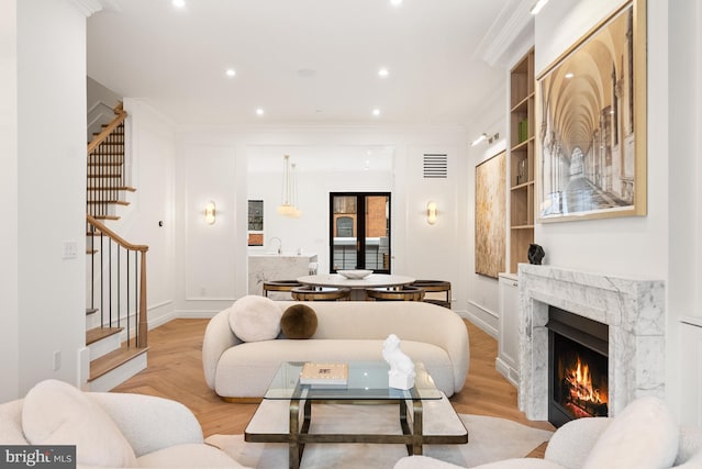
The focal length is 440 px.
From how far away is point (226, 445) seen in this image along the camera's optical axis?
263cm

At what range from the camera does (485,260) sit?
5989mm

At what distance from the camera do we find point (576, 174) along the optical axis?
2.62 meters

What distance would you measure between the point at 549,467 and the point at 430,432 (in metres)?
1.16

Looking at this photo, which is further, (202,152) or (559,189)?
(202,152)

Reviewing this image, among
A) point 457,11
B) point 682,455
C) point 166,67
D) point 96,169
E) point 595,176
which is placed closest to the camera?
point 682,455

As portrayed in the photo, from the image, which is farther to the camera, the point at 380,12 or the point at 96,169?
the point at 96,169

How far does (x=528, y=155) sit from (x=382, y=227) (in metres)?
7.20

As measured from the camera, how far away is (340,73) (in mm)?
4756

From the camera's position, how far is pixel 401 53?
4248mm

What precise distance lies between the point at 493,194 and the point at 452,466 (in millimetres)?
4556

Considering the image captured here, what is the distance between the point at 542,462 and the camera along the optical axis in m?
1.52

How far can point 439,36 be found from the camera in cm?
392

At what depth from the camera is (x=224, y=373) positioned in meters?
3.33

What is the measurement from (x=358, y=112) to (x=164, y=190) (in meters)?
3.12

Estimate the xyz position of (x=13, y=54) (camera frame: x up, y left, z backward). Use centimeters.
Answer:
(109, 204, -265)

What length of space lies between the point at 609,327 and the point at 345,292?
10.0ft

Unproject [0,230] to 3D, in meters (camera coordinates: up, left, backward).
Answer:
(0.03, 2.09, -2.61)

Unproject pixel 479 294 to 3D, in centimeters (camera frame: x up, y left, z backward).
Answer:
(-88, -187, -635)

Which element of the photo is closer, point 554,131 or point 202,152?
point 554,131

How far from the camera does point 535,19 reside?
3.30 meters

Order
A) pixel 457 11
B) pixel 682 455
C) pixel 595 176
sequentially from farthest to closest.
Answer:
pixel 457 11 > pixel 595 176 > pixel 682 455

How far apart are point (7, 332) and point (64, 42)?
6.62 ft
